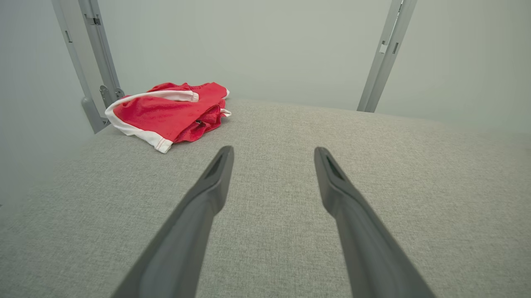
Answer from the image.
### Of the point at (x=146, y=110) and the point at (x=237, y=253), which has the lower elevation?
The one that's lower is the point at (x=237, y=253).

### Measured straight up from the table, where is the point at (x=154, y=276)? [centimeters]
Relative to the table, the height of the point at (x=154, y=276) is 13.2 cm.

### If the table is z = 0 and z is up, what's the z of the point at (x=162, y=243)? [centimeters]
The point at (x=162, y=243) is 13.3 cm above the table.

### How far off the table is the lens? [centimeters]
The lens's height over the table is 19.4 cm.

